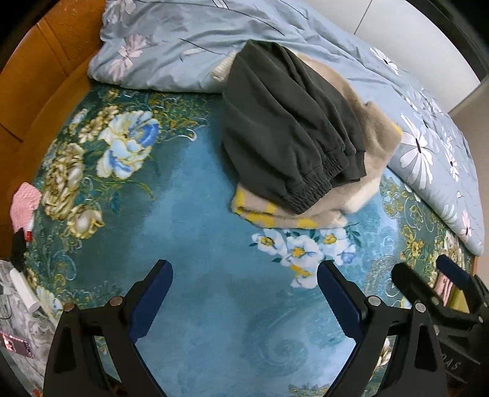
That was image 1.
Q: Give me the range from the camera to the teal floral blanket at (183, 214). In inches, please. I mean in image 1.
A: 13.5
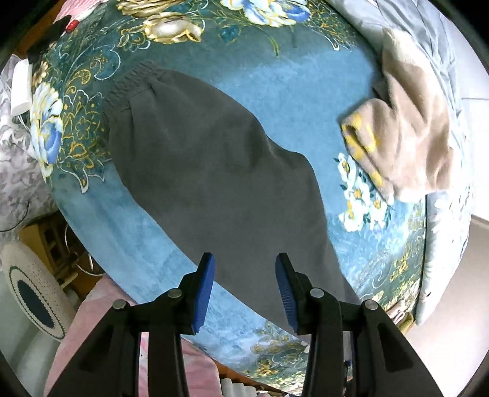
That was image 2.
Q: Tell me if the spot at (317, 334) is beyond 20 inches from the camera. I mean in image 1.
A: no
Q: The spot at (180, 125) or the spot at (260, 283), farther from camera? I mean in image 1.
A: spot at (180, 125)
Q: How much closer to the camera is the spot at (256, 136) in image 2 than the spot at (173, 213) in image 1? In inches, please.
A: 3.5
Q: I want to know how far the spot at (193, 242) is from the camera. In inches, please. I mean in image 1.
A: 13.1
